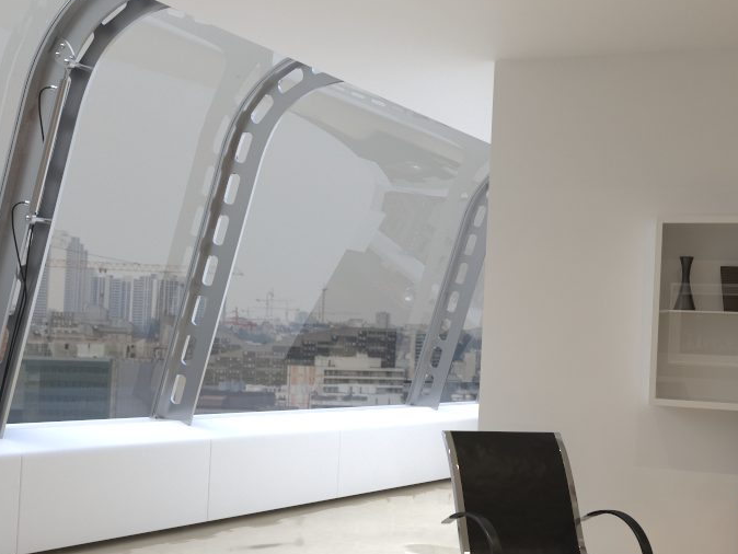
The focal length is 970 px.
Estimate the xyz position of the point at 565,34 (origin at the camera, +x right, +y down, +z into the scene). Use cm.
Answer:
(96, -118, 480)

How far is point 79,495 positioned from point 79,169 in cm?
196

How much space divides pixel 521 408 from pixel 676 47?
6.53 ft

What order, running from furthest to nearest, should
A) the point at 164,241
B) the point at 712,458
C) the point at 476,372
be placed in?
the point at 476,372 > the point at 164,241 > the point at 712,458

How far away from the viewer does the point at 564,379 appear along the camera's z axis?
16.5ft

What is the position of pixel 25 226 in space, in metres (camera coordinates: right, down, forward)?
(-1.91, -0.28, 5.46)

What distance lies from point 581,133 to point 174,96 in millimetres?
2663

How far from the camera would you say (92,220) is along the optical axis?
6.08 m

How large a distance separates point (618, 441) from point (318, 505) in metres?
3.59

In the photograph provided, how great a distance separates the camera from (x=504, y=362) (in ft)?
16.9

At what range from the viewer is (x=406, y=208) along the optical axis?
882 centimetres

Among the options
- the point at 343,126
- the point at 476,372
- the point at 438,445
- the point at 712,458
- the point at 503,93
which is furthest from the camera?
the point at 476,372

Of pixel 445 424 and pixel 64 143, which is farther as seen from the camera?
pixel 445 424

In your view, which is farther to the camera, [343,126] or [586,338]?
[343,126]

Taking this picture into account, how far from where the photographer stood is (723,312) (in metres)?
4.60

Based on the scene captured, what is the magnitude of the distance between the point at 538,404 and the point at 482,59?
1.87 meters

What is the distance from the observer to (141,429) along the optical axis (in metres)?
6.48

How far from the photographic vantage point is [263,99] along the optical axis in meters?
6.71

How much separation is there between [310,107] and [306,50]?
6.23 feet

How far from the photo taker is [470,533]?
169 inches

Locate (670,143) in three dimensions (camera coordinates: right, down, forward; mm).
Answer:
(1523, -670, 4926)

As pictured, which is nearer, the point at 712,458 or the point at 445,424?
the point at 712,458

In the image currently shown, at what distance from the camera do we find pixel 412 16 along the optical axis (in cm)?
466
